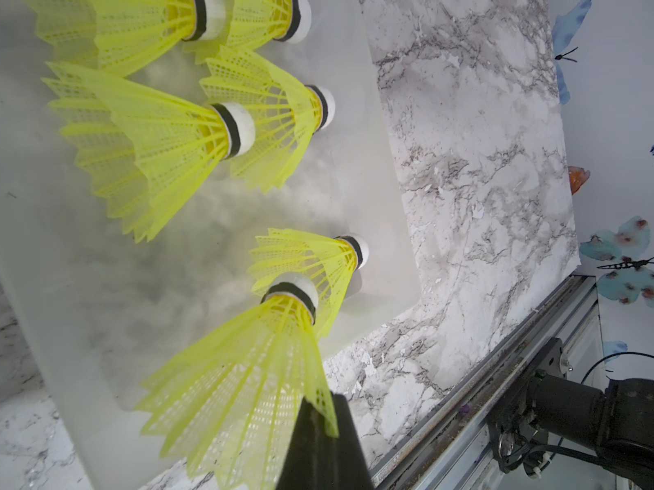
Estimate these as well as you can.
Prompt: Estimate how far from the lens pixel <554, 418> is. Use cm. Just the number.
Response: 31.1

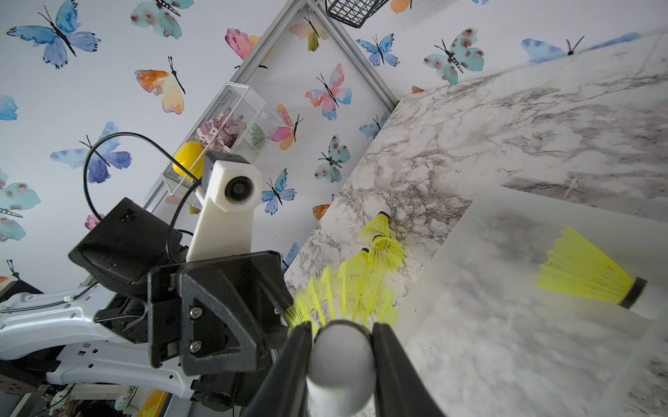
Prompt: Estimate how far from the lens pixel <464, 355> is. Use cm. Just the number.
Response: 27.3

